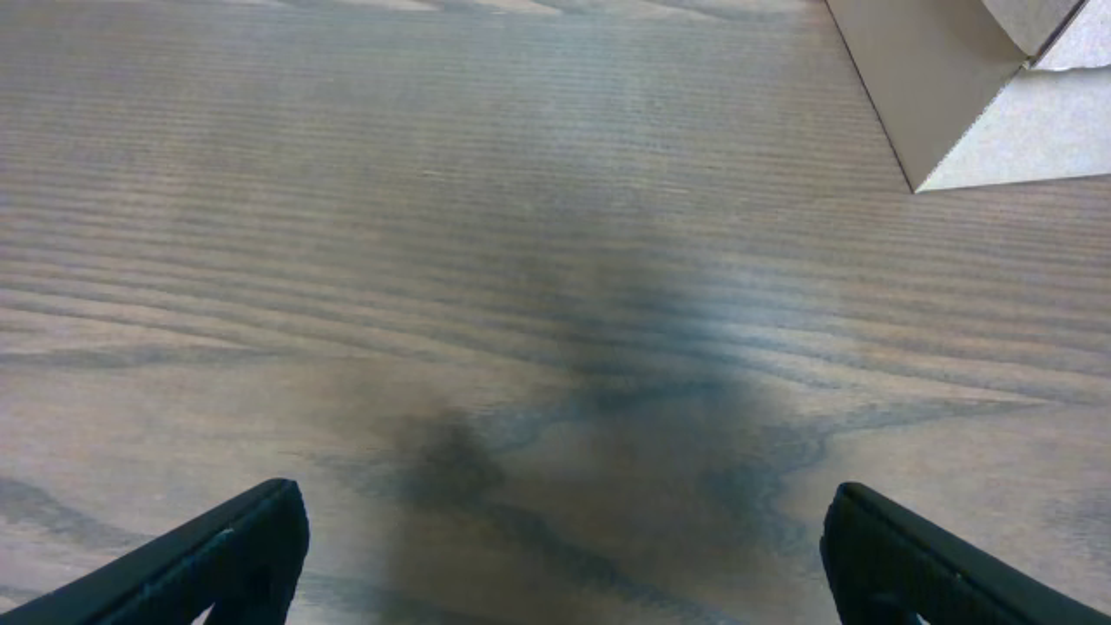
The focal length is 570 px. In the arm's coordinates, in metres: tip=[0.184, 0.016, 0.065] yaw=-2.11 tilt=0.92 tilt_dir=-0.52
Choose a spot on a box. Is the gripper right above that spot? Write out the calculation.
Box: pixel (985, 72)
Going straight down, the gripper lands at: (561, 547)
Offset right in the image ≈ 0.135 m
Offset up in the image ≈ 0.135 m
Image right, in the arm's axes = (cos(yaw), sin(yaw)) = (cos(-2.11), sin(-2.11)) = (-0.513, -0.858)
Image up, in the arm's axes = (-sin(yaw), cos(yaw)) = (0.858, -0.513)
Move = offset right * image right + offset up * image up = 0.135 * (-0.513, -0.858) + 0.135 * (0.858, -0.513) = (0.047, -0.185) m
New position = tip + move = (0.184, 0.016) + (0.047, -0.185) = (0.231, -0.169) m
Distance to move = sqrt(0.047^2 + (-0.185)^2) = 0.191 m
Lined up (within 0.02 m)? 0.191 >= 0.02, so no
